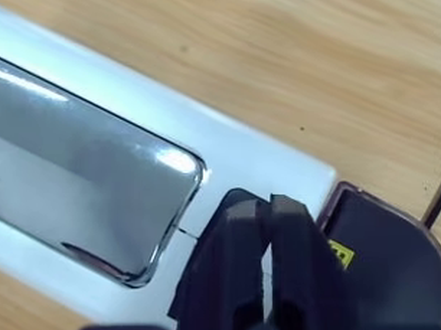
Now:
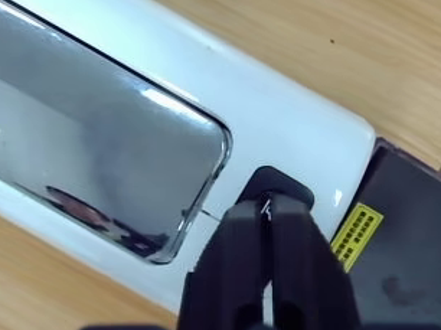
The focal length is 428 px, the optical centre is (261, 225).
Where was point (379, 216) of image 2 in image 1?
[350, 253]
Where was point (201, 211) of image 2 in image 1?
[177, 230]
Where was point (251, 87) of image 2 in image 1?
[222, 130]
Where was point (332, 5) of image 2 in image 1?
[299, 98]
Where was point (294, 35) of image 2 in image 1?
[268, 124]
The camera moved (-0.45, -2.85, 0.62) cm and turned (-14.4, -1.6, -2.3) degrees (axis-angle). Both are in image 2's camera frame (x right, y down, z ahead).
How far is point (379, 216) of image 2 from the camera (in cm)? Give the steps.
Match in image 1: (350, 253)
Lens distortion: small
Without the rotation = (350, 253) rotated by (14.4, 1.6, 2.3) degrees = (365, 148)
Shift in y = 148 - 216 = -68 px
Pixels from centre = 148 - 225 = -77 px
Depth = (focal length · move down - pixels from centre · move ahead) / shift = (428 · (-2.85) - (-77) · 0.62) / (-68) = (-1219.8 - (-47.74)) / (-68) = -1172.06 / (-68) = 17.2 cm
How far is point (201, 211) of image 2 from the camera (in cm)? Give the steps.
Match in image 1: (177, 230)
Lens distortion: small
Without the rotation = (177, 230) rotated by (14.4, 1.6, 2.3) degrees = (189, 117)
Shift in y = 117 - 211 = -94 px
Pixels from centre = 117 - 225 = -108 px
Depth = (focal length · move down - pixels from centre · move ahead) / shift = (428 · (-2.85) - (-108) · 0.62) / (-94) = (-1219.8 - (-66.96)) / (-94) = -1152.84 / (-94) = 12.3 cm
